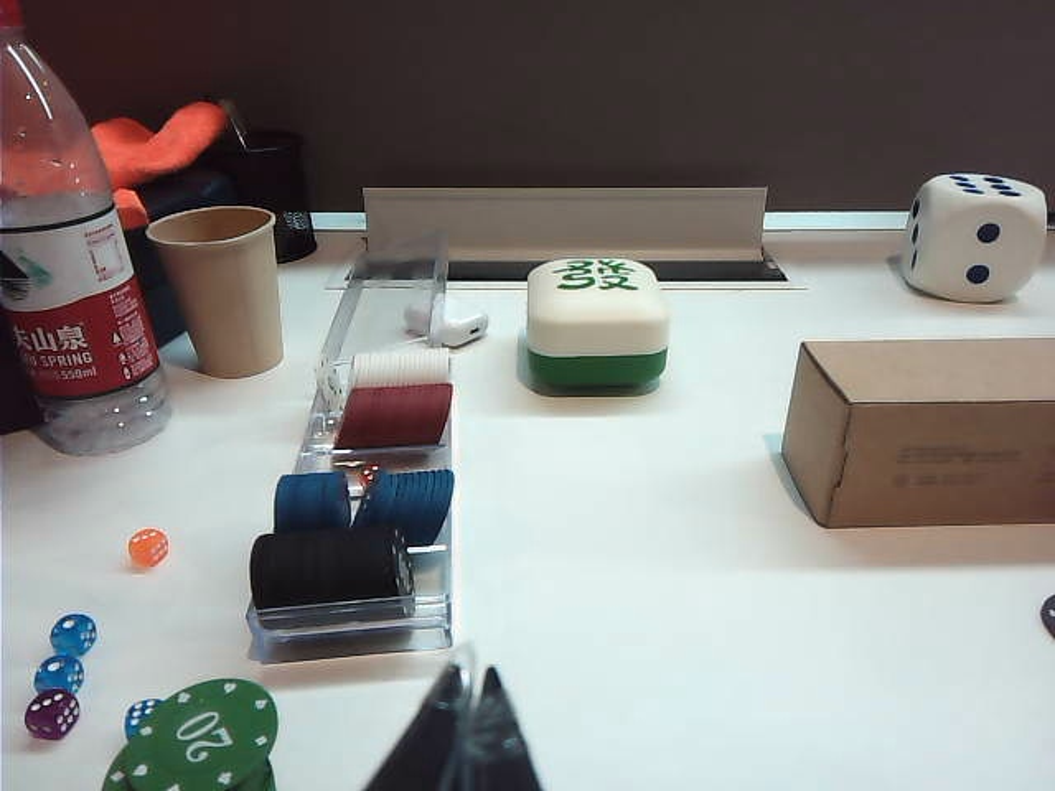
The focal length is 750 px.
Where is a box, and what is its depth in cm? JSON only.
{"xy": [907, 432], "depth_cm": 32.8}
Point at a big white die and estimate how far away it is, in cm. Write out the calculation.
Location: (976, 229)
Edges: (964, 300), (985, 175)
Size in the image = √((985 - 964)² + (300 - 175)²) = 127 px
Actual size ≈ 9.9 cm
Depth = focal length × actual size / size in the image = 750 × 9.9 / 127 = 58.5 cm
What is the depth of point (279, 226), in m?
0.654
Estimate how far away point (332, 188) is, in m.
0.715
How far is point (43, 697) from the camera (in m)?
0.259
